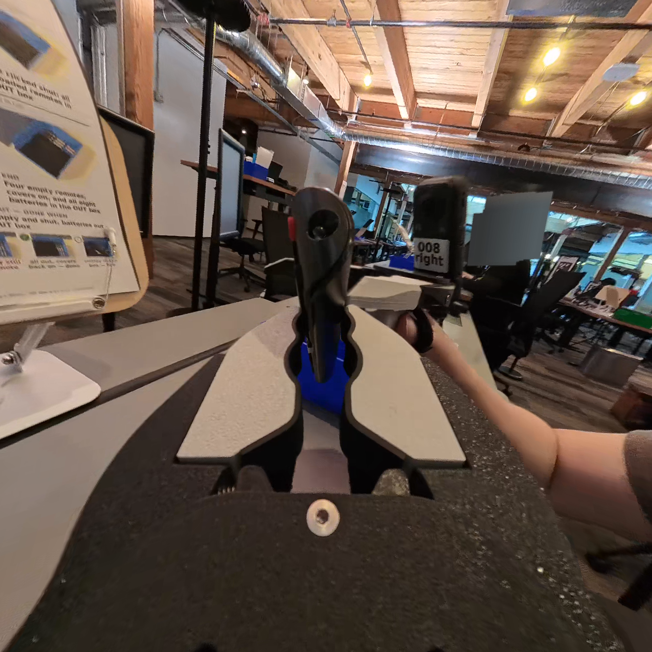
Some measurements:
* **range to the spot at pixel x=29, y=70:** 0.26 meters.
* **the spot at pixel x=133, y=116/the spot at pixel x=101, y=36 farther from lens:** The spot at pixel x=101, y=36.
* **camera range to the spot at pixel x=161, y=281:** 2.88 meters.
